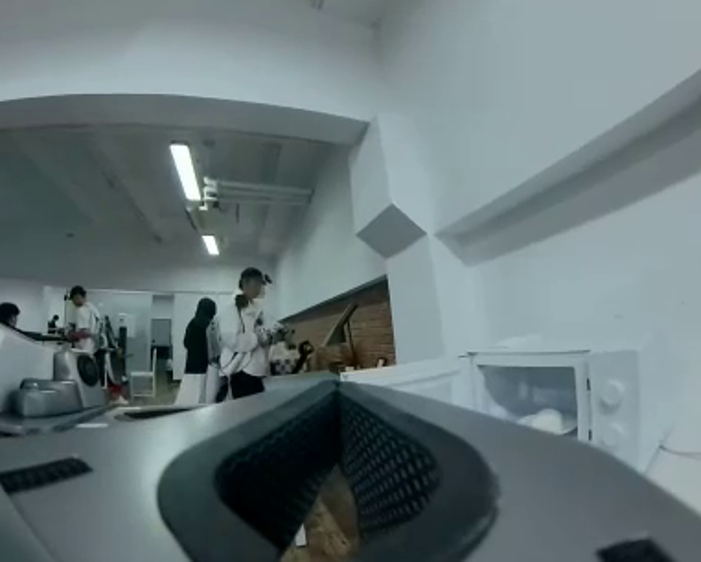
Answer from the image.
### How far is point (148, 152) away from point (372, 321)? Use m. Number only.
3.55

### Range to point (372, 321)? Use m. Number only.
2.16

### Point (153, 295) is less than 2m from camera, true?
no

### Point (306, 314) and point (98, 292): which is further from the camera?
point (98, 292)

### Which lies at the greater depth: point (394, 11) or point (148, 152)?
point (148, 152)

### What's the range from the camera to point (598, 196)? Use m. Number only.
0.64

